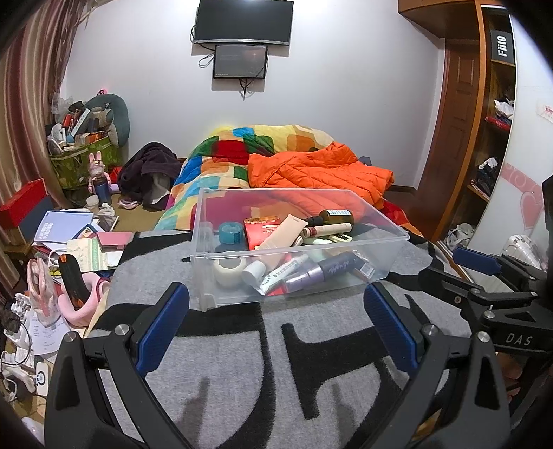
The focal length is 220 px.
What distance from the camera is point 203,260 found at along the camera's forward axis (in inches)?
6.84

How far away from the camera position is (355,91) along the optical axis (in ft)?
5.10

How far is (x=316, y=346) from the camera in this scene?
182mm

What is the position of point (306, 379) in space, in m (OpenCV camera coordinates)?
(0.026, 0.134, 0.150)

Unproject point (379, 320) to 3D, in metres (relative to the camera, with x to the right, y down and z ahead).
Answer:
(0.049, 0.046, 0.087)

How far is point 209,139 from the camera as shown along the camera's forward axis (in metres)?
0.87

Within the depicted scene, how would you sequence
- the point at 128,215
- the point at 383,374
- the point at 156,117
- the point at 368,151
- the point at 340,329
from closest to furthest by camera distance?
the point at 383,374, the point at 340,329, the point at 128,215, the point at 156,117, the point at 368,151

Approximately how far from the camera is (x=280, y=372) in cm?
15.6

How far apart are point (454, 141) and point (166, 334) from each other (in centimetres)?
247.3

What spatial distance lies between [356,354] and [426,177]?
2556 mm

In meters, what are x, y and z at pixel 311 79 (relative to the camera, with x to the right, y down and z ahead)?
(0.283, -1.195, 1.469)

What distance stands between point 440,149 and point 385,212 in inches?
72.63

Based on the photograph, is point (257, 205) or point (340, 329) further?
point (257, 205)

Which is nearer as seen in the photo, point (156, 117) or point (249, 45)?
point (249, 45)

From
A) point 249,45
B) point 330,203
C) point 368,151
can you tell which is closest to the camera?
point 330,203

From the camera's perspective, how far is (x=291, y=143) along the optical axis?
93.5 cm

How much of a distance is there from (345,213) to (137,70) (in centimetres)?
191.4

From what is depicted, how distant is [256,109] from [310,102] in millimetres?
454

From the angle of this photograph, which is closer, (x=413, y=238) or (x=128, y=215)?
(x=413, y=238)

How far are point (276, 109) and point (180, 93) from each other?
80.3 cm

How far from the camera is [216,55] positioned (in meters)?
1.19

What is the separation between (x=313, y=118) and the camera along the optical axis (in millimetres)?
1677

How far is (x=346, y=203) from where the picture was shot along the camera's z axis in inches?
14.62
